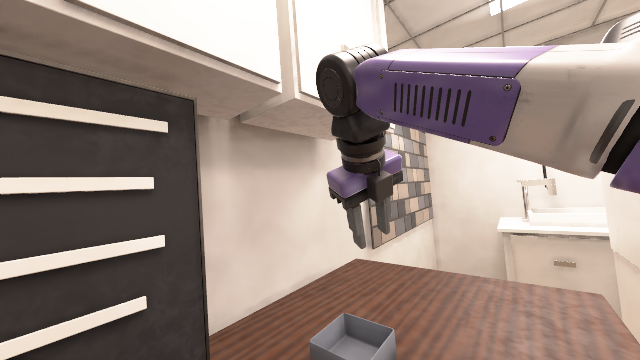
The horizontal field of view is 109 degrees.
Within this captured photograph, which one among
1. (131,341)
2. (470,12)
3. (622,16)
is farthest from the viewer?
(622,16)

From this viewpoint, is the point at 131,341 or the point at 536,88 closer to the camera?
the point at 536,88

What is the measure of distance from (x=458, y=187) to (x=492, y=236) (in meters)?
0.67

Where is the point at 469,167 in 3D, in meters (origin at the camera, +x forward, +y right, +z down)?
(2.888, 1.868, -0.156)

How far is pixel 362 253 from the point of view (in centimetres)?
170.4

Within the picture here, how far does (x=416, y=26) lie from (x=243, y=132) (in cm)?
190.5

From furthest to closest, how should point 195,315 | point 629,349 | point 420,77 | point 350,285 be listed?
point 350,285
point 629,349
point 195,315
point 420,77

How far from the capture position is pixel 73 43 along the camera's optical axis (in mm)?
393

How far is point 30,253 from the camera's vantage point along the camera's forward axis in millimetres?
350

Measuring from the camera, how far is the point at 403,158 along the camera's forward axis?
243.3cm

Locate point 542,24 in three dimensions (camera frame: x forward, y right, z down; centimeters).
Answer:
(211.5, 203.6, -142.3)

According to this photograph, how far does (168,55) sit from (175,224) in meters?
0.34

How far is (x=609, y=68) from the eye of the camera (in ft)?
0.36

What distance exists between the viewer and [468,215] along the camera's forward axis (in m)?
2.90

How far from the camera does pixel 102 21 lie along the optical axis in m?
0.37

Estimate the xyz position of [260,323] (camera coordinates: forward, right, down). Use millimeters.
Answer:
(795, -205, 493)

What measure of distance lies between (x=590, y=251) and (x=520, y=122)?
2571 mm

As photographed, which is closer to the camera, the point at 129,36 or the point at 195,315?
the point at 129,36

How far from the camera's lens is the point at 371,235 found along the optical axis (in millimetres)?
1779

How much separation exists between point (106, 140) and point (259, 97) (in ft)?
1.20

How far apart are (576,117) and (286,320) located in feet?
2.92

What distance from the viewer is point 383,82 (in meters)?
0.21
